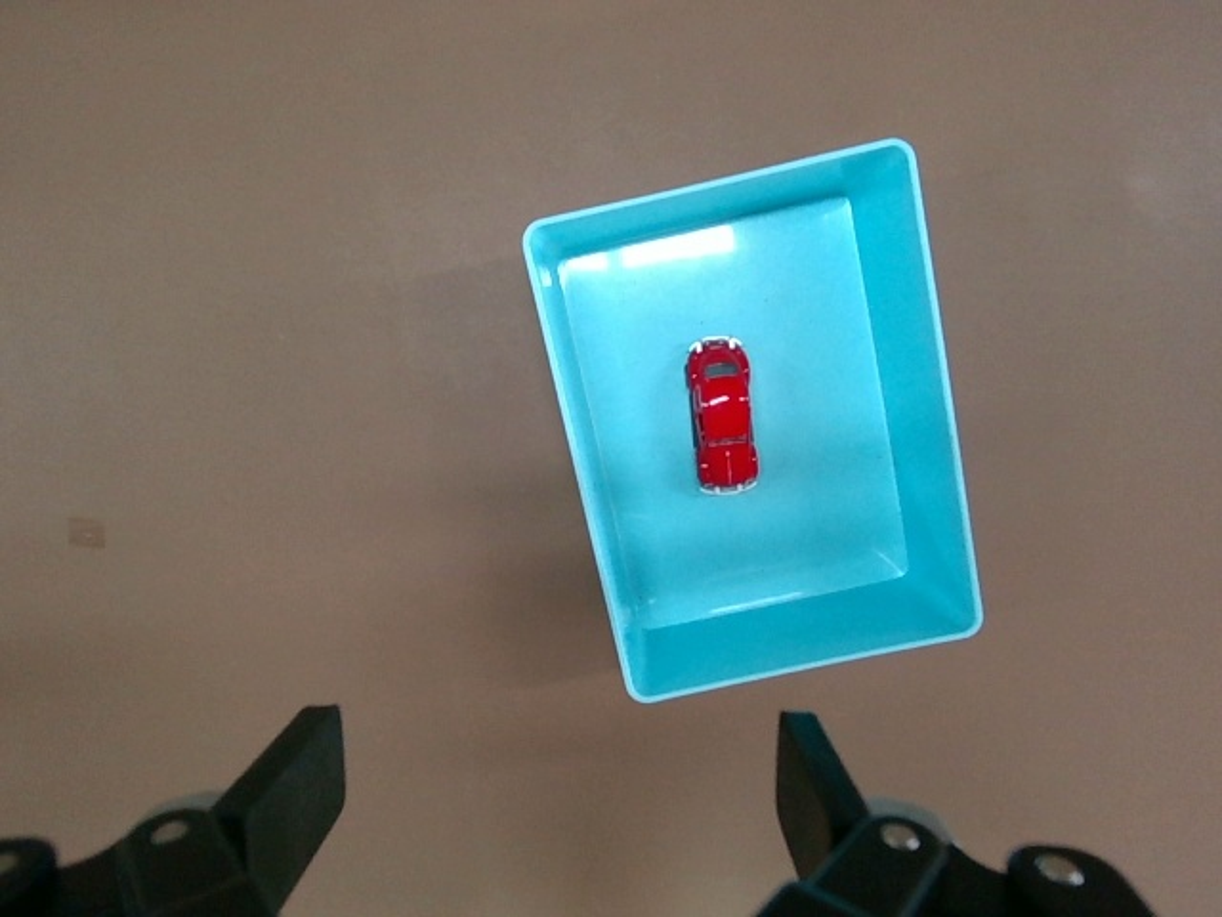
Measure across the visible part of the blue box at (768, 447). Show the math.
True span ~ 32.2 cm
Opposite edges: (714, 181), (814, 666)
Span in the image = sqrt((814 - 714)**2 + (666 - 181)**2) = 495 px
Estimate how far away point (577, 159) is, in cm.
53.7
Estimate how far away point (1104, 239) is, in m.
0.539
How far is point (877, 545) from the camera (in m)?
0.576
